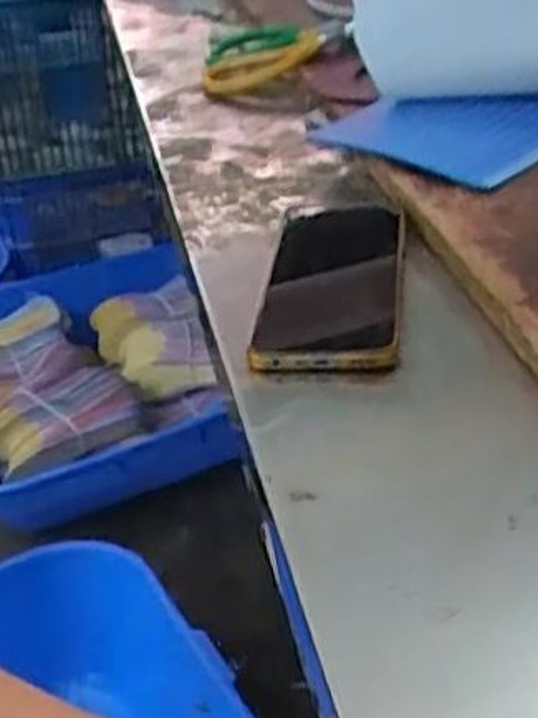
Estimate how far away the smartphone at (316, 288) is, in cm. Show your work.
Edges: (325, 207), (325, 372)
Actual span parallel to the image plane: about 8.7 cm
Span in pixels = 372 - 207 = 165 px
Focal length: about 980 px
Distance = focal length * actual span / span in pixels = 980 * 8.7 / 165 = 51.7 cm
